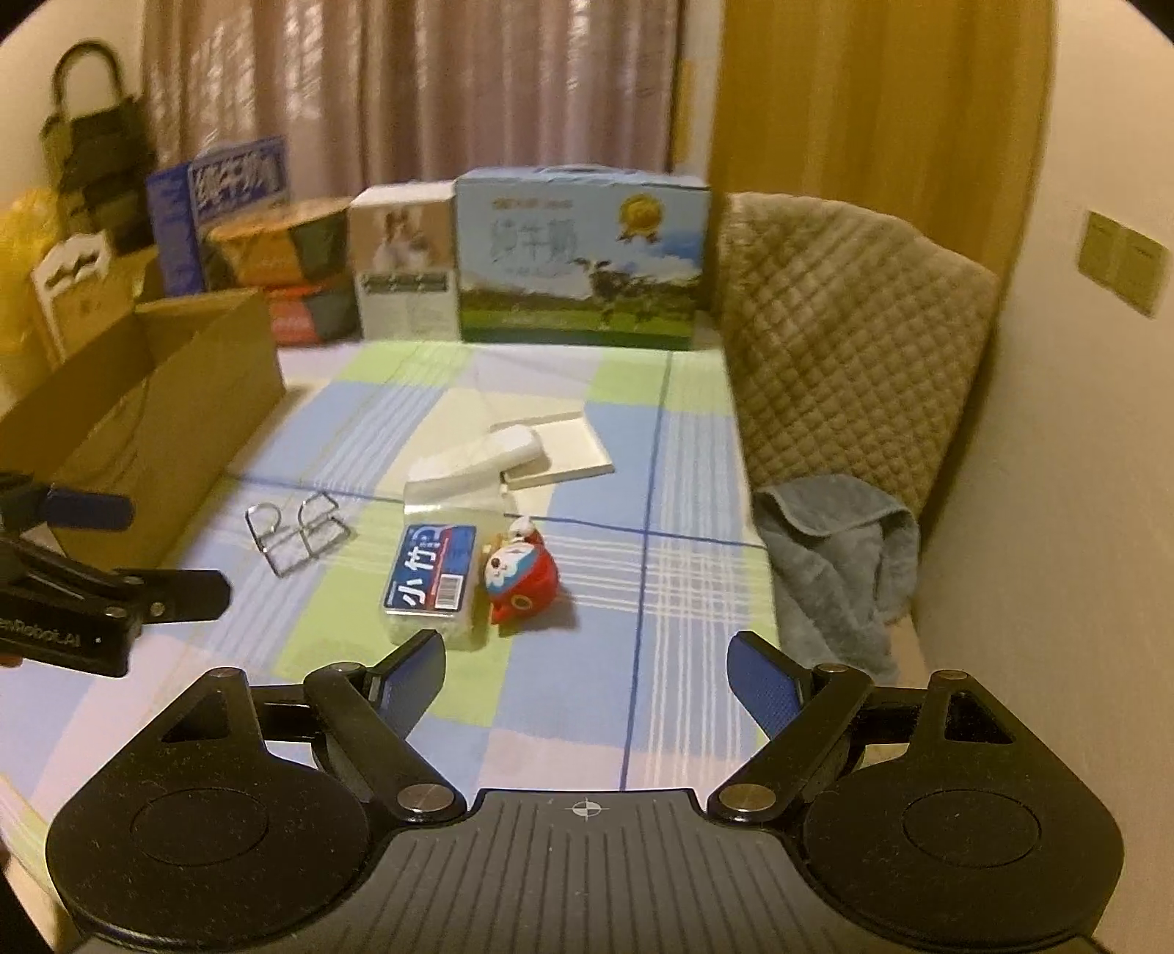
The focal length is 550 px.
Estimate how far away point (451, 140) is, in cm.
129.4
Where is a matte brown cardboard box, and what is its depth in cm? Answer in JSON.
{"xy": [148, 412], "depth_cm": 32.1}
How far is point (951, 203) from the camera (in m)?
0.562
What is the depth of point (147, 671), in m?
0.276
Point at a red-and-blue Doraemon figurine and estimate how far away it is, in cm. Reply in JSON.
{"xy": [519, 571], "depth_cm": 31.8}
